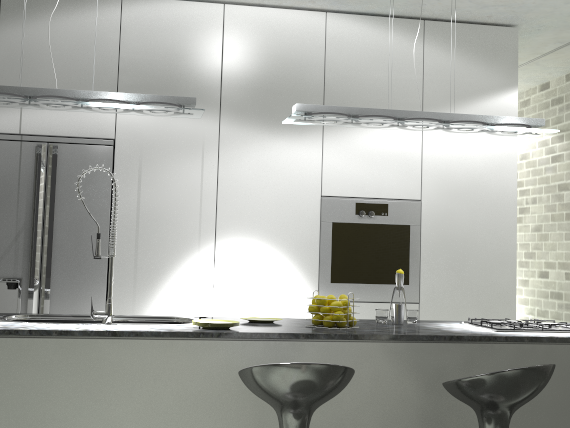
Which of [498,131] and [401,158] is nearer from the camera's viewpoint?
[498,131]

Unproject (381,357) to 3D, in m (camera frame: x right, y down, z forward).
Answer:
(0.44, 0.65, 4.02)

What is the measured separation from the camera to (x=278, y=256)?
232 inches

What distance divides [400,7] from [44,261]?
2.85 m

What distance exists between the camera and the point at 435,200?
608 centimetres

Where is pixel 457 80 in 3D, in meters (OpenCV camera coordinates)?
(1.21, -0.93, 6.15)

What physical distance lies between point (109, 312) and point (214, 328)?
507mm

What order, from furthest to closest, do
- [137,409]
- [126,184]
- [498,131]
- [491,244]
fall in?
1. [491,244]
2. [126,184]
3. [498,131]
4. [137,409]

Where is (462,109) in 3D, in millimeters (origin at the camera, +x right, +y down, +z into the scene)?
(1238, -729, 6143)

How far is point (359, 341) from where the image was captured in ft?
13.2

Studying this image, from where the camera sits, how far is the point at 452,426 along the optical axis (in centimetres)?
406

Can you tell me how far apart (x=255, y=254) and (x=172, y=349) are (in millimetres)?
2040

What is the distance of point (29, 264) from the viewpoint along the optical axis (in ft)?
18.3

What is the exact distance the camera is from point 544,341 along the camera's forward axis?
13.6ft

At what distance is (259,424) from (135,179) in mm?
2318

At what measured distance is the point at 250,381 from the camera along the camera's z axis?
341cm

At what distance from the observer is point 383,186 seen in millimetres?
6022

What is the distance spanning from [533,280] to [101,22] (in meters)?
4.78

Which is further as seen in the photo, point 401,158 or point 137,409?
point 401,158

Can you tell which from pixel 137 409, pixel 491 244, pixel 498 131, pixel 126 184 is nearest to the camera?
pixel 137 409

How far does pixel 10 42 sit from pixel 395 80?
2.56 meters

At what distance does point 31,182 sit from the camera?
5.59 meters
